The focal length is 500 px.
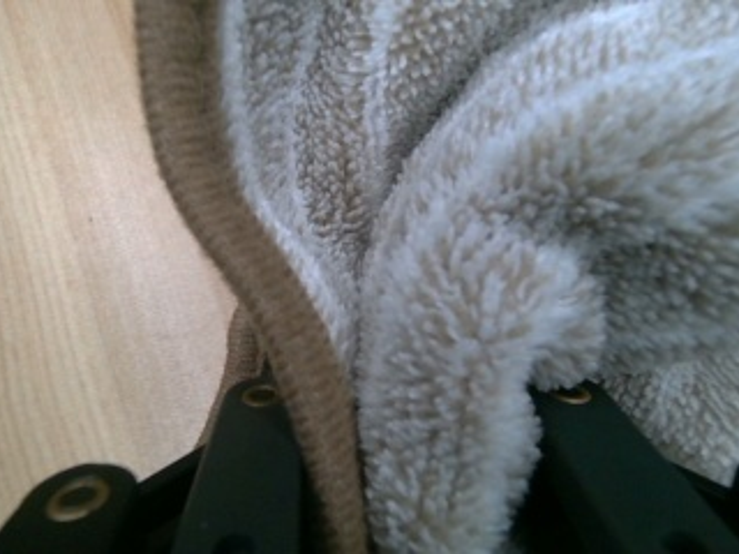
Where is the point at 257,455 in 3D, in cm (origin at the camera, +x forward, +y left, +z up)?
(6.2, 1.4, -2.2)

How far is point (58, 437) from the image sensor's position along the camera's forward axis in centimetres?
10.7

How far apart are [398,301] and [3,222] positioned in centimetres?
10.8

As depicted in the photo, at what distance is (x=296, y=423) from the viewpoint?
67 millimetres

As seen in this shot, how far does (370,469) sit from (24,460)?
85 millimetres

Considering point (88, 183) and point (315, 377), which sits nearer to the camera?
point (315, 377)

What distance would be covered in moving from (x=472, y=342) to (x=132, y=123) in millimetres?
110

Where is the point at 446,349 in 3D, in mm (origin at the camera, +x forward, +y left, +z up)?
(63, -9, -9)

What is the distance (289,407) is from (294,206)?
3.0 centimetres

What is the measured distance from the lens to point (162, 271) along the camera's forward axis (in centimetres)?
11.8

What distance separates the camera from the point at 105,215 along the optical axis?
0.396 ft

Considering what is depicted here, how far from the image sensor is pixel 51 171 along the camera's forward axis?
0.402ft

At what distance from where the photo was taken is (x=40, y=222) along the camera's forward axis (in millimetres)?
119

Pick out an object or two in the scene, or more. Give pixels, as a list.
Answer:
- fleecy cloth (550, 231)

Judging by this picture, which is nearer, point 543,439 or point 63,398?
point 543,439

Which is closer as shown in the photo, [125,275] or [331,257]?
[331,257]

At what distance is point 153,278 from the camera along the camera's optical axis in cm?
11.8

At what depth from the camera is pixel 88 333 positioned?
11.3 centimetres
